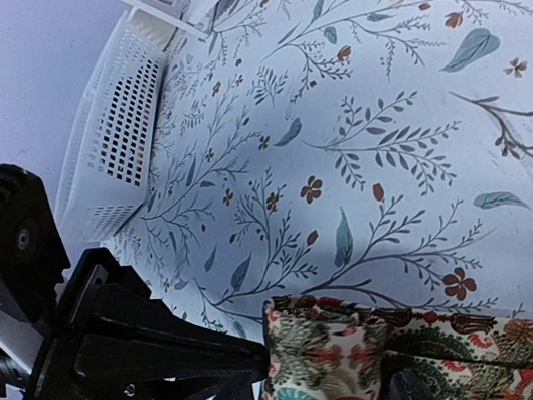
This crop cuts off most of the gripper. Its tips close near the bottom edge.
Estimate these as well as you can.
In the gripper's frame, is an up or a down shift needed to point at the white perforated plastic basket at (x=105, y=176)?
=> down
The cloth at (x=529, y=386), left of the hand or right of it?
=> right
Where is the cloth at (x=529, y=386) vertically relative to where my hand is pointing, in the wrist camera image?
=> 0.010 metres down
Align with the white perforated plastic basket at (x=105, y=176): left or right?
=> left
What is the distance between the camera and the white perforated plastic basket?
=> 0.348 metres
